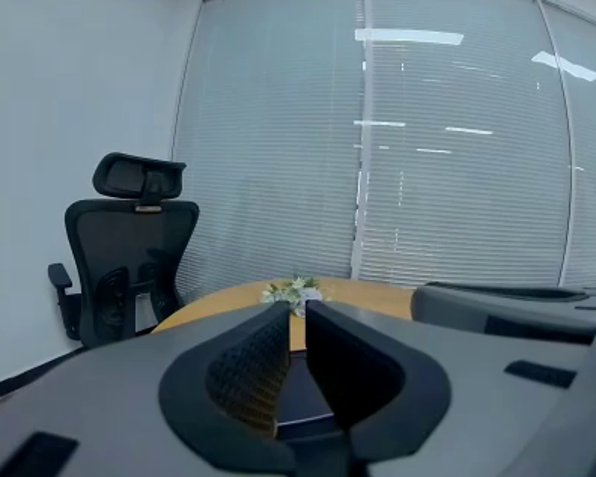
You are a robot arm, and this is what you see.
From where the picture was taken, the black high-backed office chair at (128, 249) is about 69.4 centimeters away.
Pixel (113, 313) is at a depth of 72.0 centimeters.
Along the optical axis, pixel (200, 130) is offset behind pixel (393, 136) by 20.4 centimeters.
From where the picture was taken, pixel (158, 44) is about 93.9 centimeters away.
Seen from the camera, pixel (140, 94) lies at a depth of 95.5 centimeters.
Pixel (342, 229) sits 95.8 centimeters from the camera.
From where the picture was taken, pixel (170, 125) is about 105.3 centimeters away.
